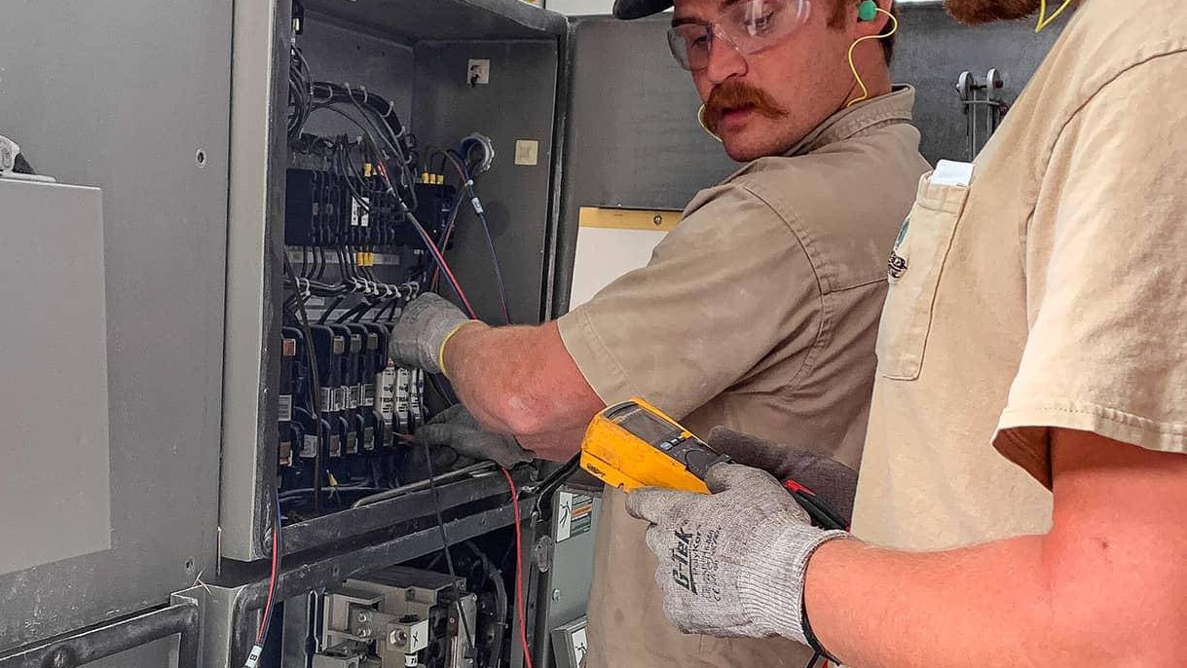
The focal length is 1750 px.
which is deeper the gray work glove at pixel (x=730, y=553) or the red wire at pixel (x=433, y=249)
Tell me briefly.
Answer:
The red wire, I'd say.
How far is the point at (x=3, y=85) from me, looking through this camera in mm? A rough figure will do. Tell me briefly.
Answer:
Maybe 1147 millimeters.
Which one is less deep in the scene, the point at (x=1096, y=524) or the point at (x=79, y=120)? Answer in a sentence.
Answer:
I'd say the point at (x=1096, y=524).
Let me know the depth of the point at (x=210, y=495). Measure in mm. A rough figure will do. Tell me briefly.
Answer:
Close to 1322 millimeters.
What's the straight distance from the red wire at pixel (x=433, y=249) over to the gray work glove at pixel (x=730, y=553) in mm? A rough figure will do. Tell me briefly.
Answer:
Close to 619 millimeters.
